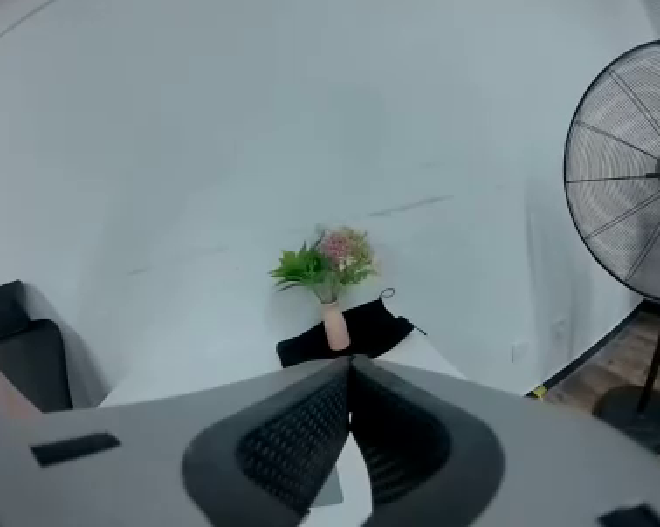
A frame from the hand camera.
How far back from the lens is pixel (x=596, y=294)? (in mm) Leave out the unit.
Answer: 964
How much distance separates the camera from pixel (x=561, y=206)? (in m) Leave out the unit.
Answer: 0.834
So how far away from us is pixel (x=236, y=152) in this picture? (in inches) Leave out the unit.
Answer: 26.1
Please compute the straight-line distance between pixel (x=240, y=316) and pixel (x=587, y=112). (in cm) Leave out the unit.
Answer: 121.3
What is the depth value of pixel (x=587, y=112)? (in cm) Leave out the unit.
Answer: 50.0
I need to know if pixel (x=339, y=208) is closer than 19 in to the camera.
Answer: no
